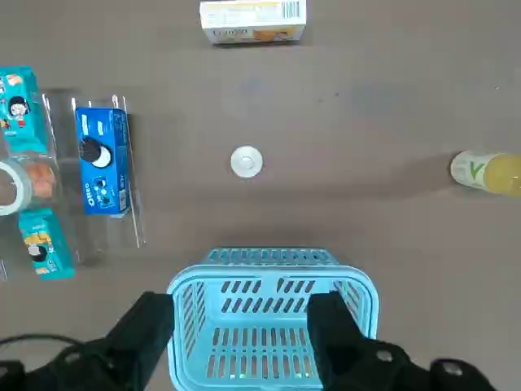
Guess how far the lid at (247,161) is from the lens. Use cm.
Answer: 59.6 cm
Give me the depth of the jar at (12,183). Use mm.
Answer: 430 mm
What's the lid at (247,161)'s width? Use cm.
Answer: 6.2 cm
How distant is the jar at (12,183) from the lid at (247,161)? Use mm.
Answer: 359 mm
